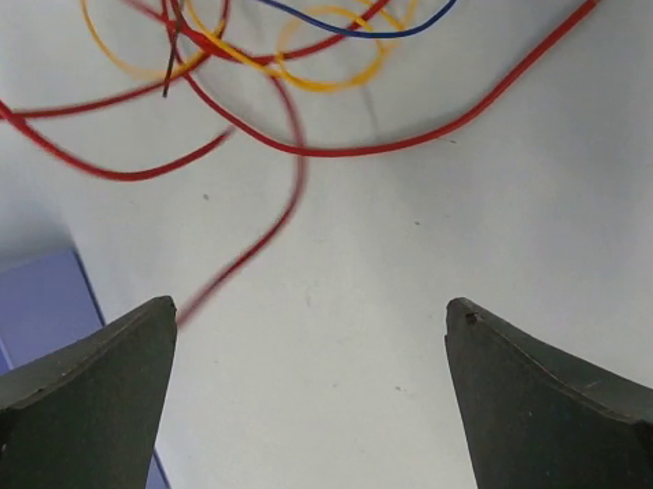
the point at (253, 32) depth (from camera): 24.5 cm
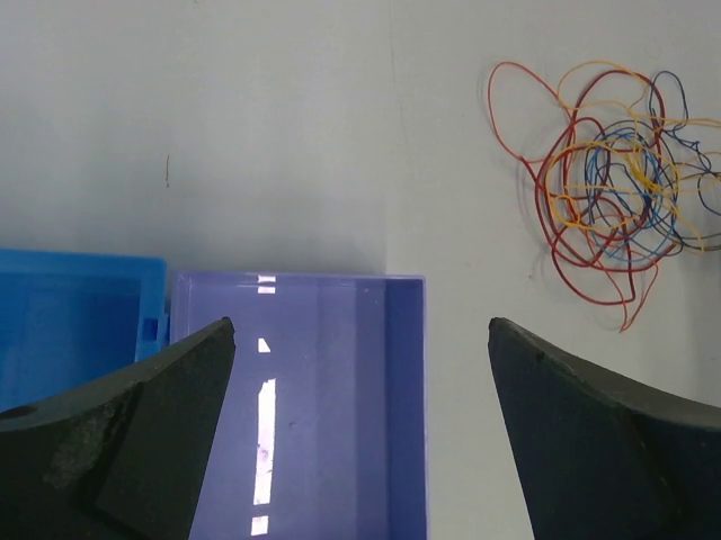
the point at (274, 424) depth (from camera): 33.6 cm
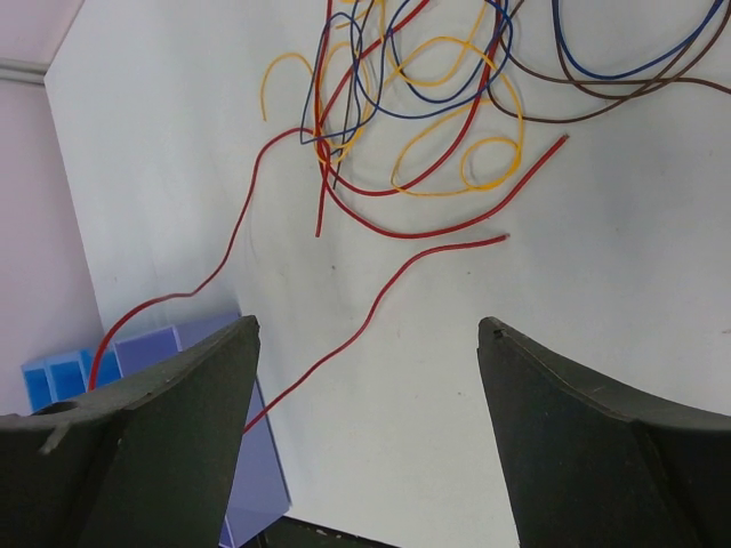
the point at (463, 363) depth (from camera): 31.2 cm
